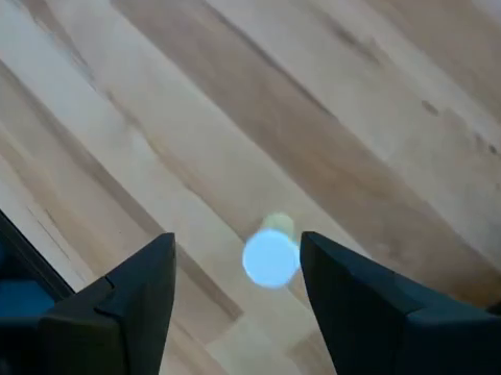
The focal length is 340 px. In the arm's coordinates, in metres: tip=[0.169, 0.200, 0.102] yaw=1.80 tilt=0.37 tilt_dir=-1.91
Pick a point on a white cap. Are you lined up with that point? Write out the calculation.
White cap: pixel (270, 256)
Spot straight below the gripper: (283, 189)
Gap right in the picture: about 0.001 m
Gap up in the picture: about -0.024 m
Picture right, in the arm's axes = (cos(yaw), sin(yaw)) = (cos(1.80), sin(1.80)) = (-0.227, 0.974)
Picture up, in the arm's axes = (-sin(yaw), cos(yaw)) = (-0.974, -0.227)
Move = gap right * picture right + gap up * picture up = 0.001 * (-0.227, 0.974) + (-0.024) * (-0.974, -0.227) = (0.023, 0.006) m
Goal = tip + move = (0.169, 0.200) + (0.023, 0.006) = (0.192, 0.206) m
Length of the move = sqrt(0.023^2 + 0.006^2) = 0.024 m
Lined up (within 0.02 m)? 0.024 >= 0.02, so no
